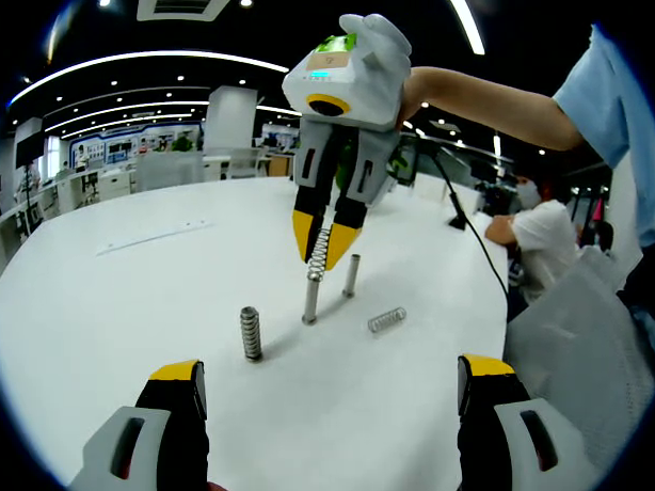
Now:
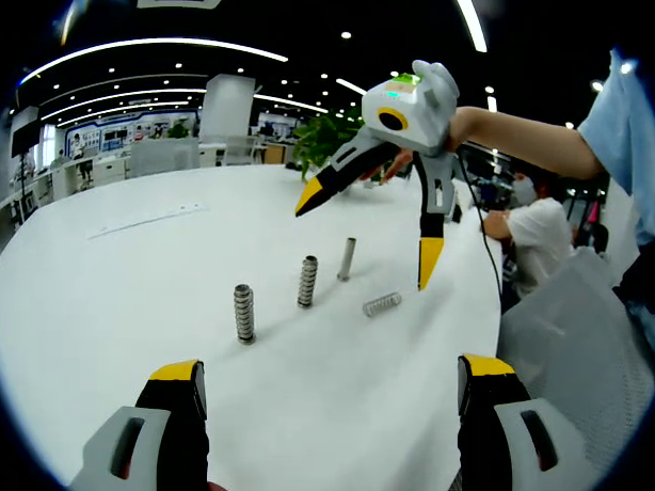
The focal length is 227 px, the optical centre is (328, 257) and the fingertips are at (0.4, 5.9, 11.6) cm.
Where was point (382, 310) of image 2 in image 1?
[387, 326]
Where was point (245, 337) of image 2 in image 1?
[253, 356]
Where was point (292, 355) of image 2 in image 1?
[298, 373]
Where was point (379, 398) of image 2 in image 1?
[383, 413]
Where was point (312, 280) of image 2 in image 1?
[316, 295]
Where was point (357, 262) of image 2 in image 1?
[362, 278]
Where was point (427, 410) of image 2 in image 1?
[430, 420]
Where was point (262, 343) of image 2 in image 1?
[269, 361]
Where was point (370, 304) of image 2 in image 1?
[375, 320]
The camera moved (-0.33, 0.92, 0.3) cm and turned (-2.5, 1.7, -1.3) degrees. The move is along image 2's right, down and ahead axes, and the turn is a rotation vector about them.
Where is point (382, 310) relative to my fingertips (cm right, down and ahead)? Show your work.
In image 1: (387, 326)
Lens distortion: small
With the camera's turn undone = (387, 326) rotated by (2.5, -1.7, 1.3) degrees = (378, 316)
Shift in y = 316 - 310 = 6 px, too small to triangulate
Depth: about 25.8 cm
Right of the camera: about 6.4 cm
Down from the camera: about 6.2 cm
From the fingertips = (right, down, depth) - fingertips = (6.4, 6.2, 25.8) - (0.4, 5.9, 11.6) = (6.0, 0.3, 14.2) cm
Is that point where the fingertips would close? no
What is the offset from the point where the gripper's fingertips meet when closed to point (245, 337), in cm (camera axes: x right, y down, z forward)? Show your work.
In image 1: (253, 356)
Lens distortion: too large to triangulate
Depth: about 18.2 cm
Right of the camera: about -7.3 cm
Down from the camera: about 7.1 cm
From the fingertips = (right, down, depth) - fingertips = (-7.3, 7.1, 18.2) - (0.4, 5.9, 11.6) = (-7.7, 1.2, 6.6) cm
Is that point where the fingertips would close? no
